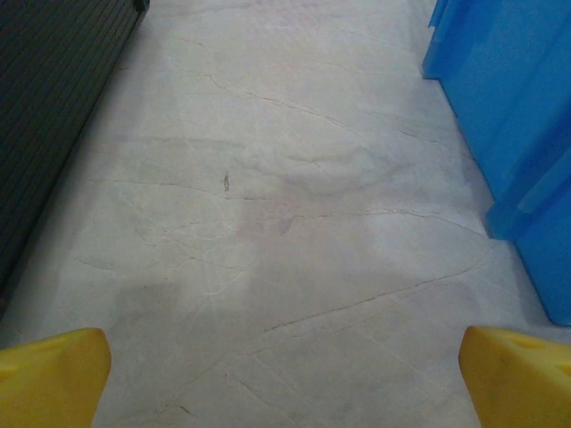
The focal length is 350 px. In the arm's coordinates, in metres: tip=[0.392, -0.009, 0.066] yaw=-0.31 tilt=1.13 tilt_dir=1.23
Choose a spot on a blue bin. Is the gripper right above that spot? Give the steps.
Blue bin: at (498, 55)
Going straight down, the gripper lands at: (276, 390)
Gap right in the image ≈ 0.110 m
Gap up in the image ≈ 0.141 m
Image right, in the arm's axes = (cos(yaw), sin(yaw)) = (cos(-0.31), sin(-0.31)) = (0.952, -0.305)
Image up, in the arm's axes = (-sin(yaw), cos(yaw)) = (0.305, 0.952)
Move = gap right × image right + gap up × image up = 0.110 × (0.952, -0.305) + 0.141 × (0.305, 0.952) = (0.148, 0.101) m
Target = tip + move = (0.392, -0.009) + (0.148, 0.101) = (0.540, 0.092) m
Length of the move = √(0.148² + 0.101²) = 0.179 m
Lined up (within 0.02 m)? 0.179 ≥ 0.02, so no
